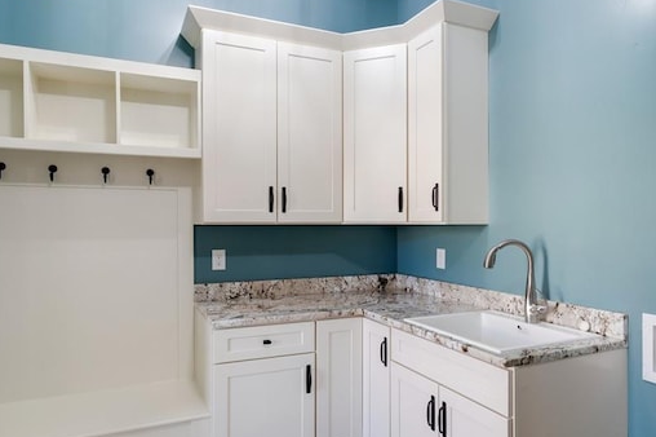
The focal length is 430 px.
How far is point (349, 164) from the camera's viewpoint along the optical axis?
99.5 inches

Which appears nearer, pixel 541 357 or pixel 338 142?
pixel 541 357

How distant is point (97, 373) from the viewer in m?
2.33

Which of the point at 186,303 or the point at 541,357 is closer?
the point at 541,357

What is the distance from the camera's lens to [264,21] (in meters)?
2.29

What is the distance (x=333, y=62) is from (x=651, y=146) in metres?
1.61

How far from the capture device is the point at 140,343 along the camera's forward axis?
2.41 meters

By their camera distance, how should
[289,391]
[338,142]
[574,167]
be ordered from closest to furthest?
[574,167], [289,391], [338,142]

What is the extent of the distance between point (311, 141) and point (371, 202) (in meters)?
0.49

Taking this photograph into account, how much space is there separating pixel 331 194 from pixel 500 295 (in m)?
1.06

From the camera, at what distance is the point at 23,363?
2.19m

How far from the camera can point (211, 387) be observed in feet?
6.67

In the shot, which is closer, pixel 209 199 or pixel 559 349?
pixel 559 349

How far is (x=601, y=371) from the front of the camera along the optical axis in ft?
5.08

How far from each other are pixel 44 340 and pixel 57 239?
532mm

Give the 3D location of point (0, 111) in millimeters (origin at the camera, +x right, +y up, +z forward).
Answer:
(-1637, 532, 2132)

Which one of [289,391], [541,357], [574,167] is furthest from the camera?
[289,391]

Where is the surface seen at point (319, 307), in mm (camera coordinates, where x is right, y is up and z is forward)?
(-45, -476, 2290)

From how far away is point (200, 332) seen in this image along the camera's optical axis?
2.33 metres

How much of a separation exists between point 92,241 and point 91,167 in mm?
401

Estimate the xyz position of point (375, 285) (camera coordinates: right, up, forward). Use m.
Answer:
(0.33, -0.46, 2.96)

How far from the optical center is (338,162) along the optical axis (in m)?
2.52

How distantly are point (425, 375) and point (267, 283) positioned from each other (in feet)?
3.84
